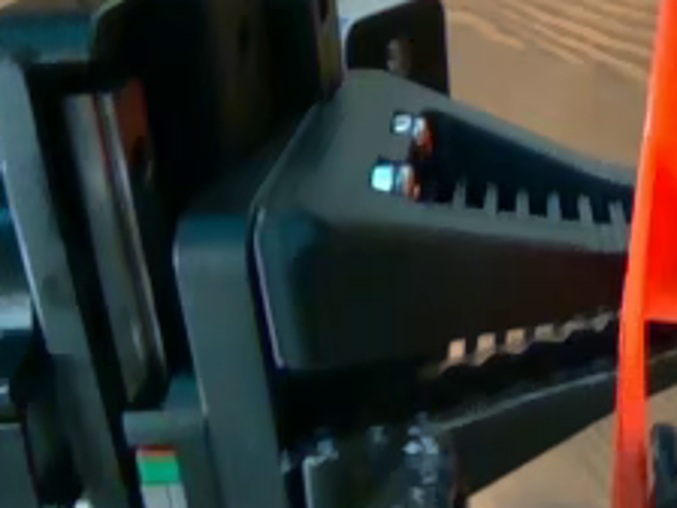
1. Looking at this photo, what's the depth of the point at (71, 71)? Use metres.
0.115
2. The point at (309, 467) — depth? Use metres.
0.130
3. Tell which is farther away: the point at (364, 49) or the point at (608, 358).
point at (364, 49)
